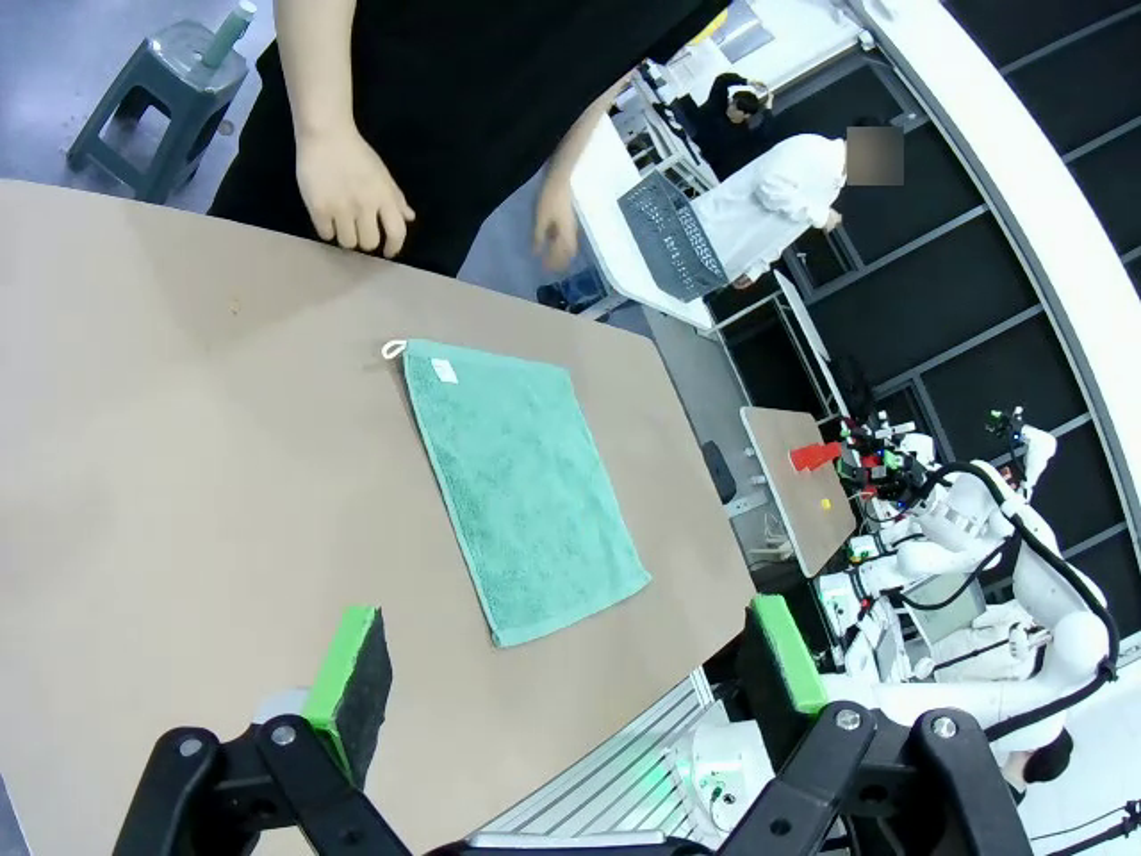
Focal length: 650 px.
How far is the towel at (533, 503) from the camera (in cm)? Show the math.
Real size ≈ 34.6 cm
Edge pixels: (478, 350), (576, 622)
Size in the image = √((576 − 478)² + (622 − 350)²) = 289 px
Depth = focal length × real size ÷ size in the image = 650 × 34.6 ÷ 289 = 77.8 cm
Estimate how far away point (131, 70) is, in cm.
107.3
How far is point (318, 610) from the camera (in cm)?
46.3
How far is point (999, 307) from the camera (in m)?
3.42
